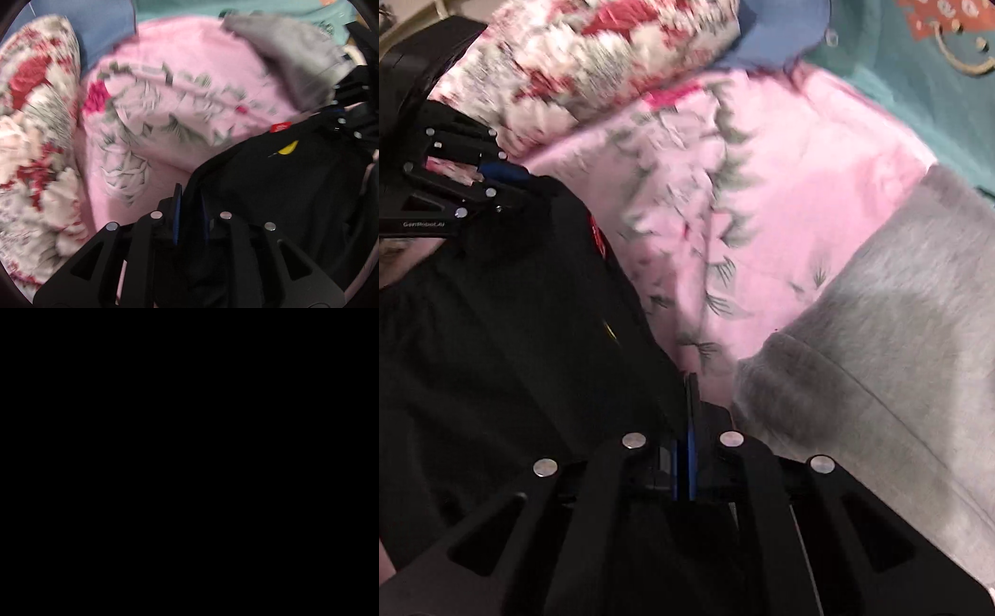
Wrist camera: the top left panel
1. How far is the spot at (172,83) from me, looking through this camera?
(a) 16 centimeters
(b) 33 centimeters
a
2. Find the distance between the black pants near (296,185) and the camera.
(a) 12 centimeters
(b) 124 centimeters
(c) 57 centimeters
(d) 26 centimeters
a
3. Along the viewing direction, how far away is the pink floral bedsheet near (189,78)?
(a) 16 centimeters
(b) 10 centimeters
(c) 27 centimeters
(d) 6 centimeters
a
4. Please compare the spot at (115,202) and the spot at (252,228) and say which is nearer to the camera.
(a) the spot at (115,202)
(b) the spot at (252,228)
b
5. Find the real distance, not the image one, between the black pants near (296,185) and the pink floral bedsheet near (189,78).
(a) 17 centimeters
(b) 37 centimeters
a
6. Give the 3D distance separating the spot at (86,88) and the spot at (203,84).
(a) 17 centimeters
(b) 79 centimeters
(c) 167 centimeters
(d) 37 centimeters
a
